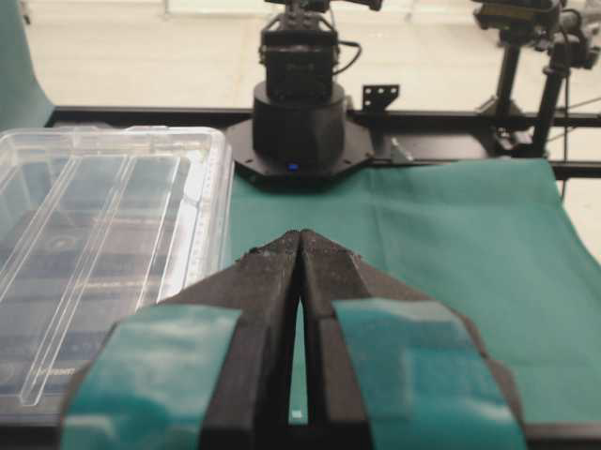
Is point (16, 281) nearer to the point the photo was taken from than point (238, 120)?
yes
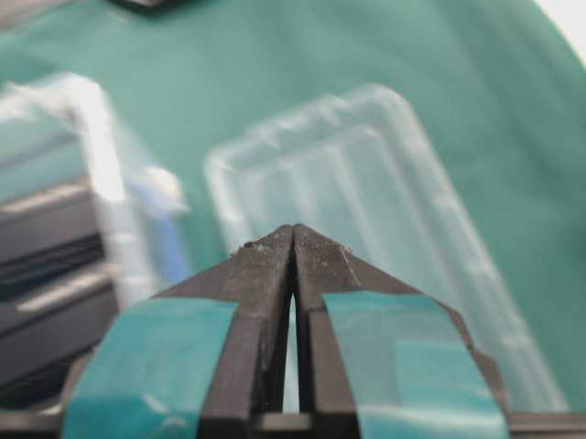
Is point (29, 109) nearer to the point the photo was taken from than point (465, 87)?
yes
